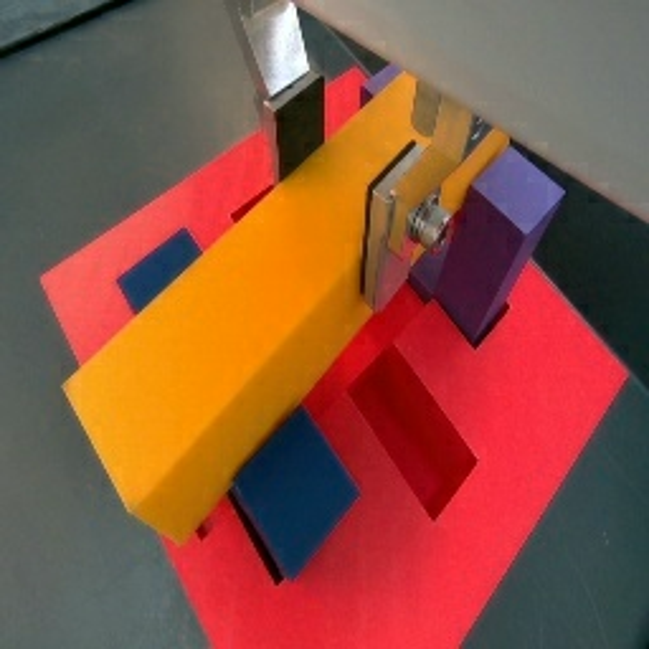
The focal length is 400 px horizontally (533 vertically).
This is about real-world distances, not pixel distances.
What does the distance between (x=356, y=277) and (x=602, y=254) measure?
22.6cm

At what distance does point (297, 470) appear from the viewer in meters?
0.131

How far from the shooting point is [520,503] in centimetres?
18.7

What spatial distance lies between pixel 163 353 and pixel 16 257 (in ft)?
0.755

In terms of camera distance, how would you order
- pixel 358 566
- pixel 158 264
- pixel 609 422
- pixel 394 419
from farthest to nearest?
pixel 609 422 → pixel 394 419 → pixel 358 566 → pixel 158 264

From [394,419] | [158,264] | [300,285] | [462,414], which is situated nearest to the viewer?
[300,285]

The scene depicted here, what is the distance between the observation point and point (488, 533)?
7.13 inches

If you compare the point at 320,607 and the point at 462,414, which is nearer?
the point at 320,607

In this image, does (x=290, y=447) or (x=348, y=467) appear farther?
(x=348, y=467)

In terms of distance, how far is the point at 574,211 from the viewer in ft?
0.880

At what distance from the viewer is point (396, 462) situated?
235 millimetres

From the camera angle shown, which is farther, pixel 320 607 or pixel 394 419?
pixel 394 419

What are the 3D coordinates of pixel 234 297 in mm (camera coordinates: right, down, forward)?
(-24, -6, 117)

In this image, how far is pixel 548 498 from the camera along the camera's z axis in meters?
0.190

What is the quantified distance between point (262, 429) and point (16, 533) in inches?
6.90

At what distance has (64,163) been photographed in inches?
11.72

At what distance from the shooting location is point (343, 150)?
5.70 inches

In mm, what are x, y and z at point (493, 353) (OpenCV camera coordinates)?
(96, 12, 214)

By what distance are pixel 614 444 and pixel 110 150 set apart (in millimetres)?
398

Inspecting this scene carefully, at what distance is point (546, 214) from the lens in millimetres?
170

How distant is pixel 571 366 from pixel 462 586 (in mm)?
112

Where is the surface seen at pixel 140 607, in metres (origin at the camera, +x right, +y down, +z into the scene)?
(-0.092, 0.111, 0.204)

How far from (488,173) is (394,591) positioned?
144 mm
